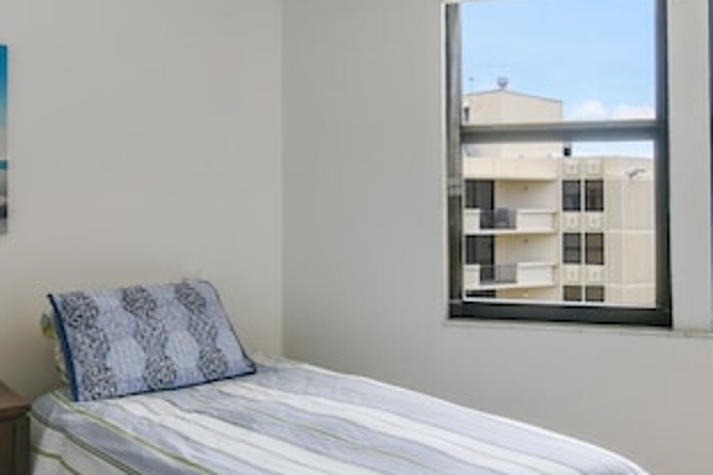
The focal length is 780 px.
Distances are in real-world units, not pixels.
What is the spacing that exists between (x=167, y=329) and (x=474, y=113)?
1618mm

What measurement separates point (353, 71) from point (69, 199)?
1349mm

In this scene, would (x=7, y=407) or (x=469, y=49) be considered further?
(x=469, y=49)

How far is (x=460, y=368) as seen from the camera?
337 centimetres

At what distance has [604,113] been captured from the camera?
10.7ft

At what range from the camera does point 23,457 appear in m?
2.46

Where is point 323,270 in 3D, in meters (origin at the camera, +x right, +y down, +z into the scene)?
(-0.15, 0.16, 3.65)

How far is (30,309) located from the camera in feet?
10.0

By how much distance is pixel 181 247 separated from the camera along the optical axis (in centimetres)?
345

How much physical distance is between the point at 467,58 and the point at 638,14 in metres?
0.74

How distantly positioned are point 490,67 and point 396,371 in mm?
1422

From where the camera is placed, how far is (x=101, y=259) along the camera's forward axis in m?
3.22

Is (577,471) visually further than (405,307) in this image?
No

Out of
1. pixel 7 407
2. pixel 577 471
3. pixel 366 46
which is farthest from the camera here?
pixel 366 46

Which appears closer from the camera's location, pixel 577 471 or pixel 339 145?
pixel 577 471

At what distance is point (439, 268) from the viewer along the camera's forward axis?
3.39 m

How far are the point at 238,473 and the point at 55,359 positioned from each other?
136cm

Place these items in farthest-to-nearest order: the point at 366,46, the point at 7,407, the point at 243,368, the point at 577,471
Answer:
the point at 366,46 → the point at 243,368 → the point at 7,407 → the point at 577,471

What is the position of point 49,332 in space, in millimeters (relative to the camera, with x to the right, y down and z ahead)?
(-1115, 345, 2860)

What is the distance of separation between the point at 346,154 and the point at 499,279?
0.90 meters

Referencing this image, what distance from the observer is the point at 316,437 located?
2221 millimetres

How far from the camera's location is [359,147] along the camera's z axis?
354 centimetres

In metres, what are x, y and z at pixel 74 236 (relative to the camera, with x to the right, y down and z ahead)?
(-1.13, 0.00, 3.15)
